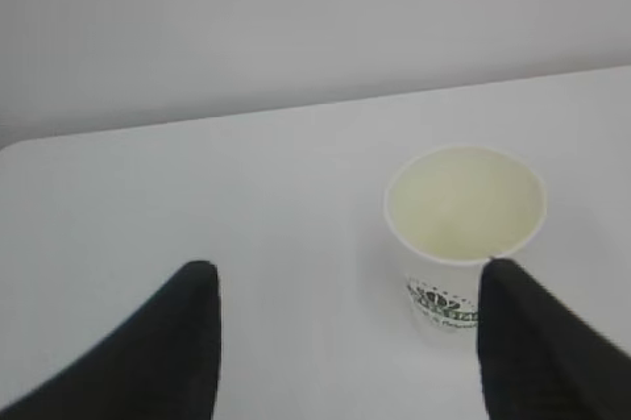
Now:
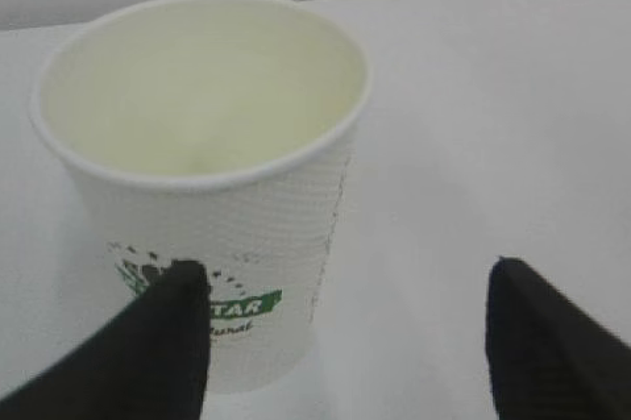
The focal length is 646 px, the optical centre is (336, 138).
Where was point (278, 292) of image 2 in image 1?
hidden
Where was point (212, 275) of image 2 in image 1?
[461, 300]
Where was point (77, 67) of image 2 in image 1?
[395, 190]
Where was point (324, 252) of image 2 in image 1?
hidden
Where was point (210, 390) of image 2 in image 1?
[445, 354]
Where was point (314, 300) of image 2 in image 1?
hidden
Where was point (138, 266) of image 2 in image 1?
[425, 291]
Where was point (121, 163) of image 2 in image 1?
[408, 232]
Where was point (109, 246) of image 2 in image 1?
[410, 279]
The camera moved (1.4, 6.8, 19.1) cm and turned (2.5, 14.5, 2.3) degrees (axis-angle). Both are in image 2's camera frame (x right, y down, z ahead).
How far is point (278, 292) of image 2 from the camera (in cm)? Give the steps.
Same point in image 1: hidden, so can't triangulate
Depth ≈ 20.1 cm
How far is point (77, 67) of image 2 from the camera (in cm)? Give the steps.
Same point in image 1: (395, 190)
Lens distortion: small
Without the rotation = (395, 190) rotated by (-2.5, -14.5, -2.3) degrees = (233, 220)
Parallax in x = 233 - 77 = 156 px
Pixels from centre = 233 - 336 = -103 px
Depth = (focal length * move right - pixels from centre * move ahead) / parallax = (646 * 1.4 - (-103) * 19.1) / 156 = (904.4 - (-1967.3)) / 156 = 2871.7 / 156 = 18.4 cm
